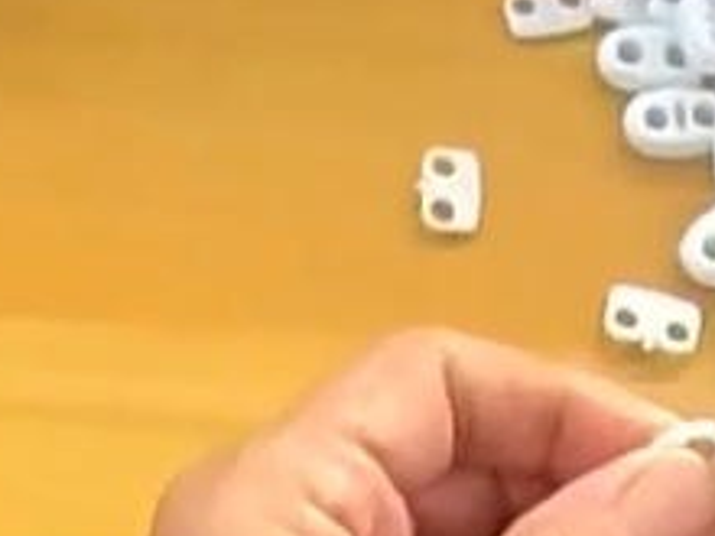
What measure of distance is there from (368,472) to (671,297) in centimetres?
12.3

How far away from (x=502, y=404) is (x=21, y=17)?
6.75 inches

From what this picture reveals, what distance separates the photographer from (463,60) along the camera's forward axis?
402 mm

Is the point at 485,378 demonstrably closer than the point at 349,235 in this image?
Yes

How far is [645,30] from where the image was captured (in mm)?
401

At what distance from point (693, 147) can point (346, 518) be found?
5.97 inches

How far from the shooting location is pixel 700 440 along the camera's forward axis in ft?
0.94

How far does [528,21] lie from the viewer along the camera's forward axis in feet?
1.33

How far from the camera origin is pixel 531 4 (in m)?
0.41

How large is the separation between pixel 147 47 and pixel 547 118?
0.289ft

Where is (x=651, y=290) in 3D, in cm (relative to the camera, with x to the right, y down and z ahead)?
(5.9, 0.5, 38.1)

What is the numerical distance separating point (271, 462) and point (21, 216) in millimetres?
137

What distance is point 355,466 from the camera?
0.27m

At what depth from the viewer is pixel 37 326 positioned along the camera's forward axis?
381 mm

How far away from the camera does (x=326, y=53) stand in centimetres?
40.2

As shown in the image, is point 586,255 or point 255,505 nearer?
point 255,505

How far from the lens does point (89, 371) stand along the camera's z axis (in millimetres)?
380

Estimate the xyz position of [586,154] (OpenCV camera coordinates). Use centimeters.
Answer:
(4.8, -2.4, 39.3)

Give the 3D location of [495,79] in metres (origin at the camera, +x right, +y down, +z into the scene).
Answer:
(0.030, -0.041, 0.400)
